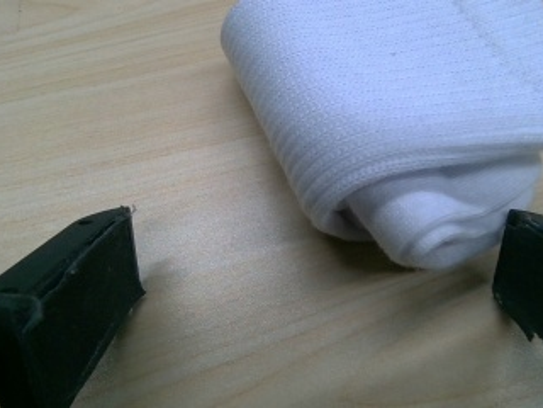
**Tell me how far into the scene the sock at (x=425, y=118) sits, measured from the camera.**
76 millimeters

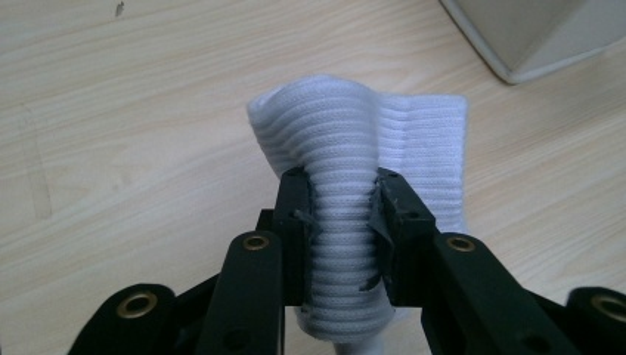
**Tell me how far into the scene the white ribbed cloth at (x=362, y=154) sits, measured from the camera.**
106 millimeters

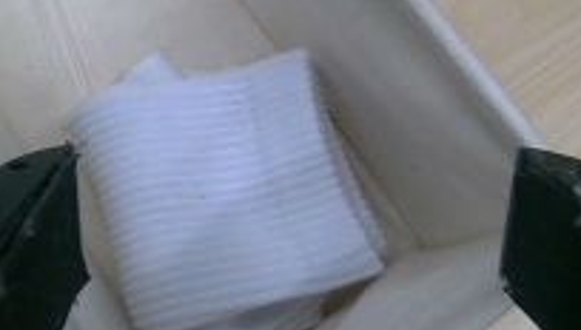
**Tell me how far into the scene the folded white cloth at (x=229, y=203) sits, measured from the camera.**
177 millimeters

